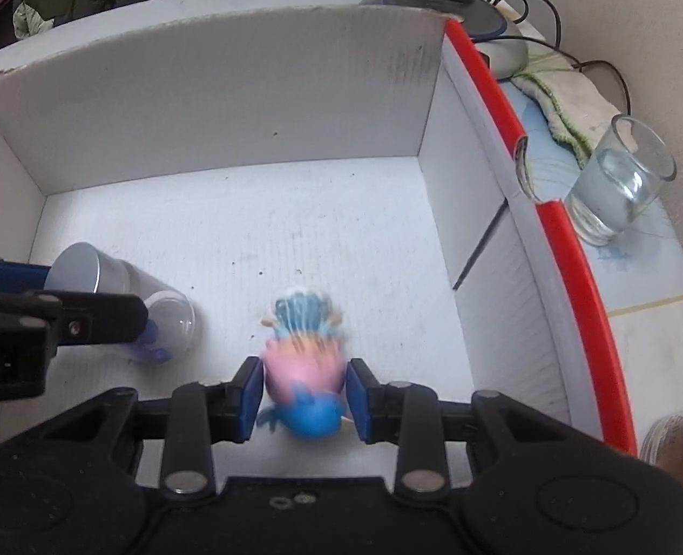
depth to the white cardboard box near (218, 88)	8 in
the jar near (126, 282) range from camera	6 in
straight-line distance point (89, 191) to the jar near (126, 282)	6 in
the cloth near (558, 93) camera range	12 in
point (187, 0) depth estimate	15 in
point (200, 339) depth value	8 in
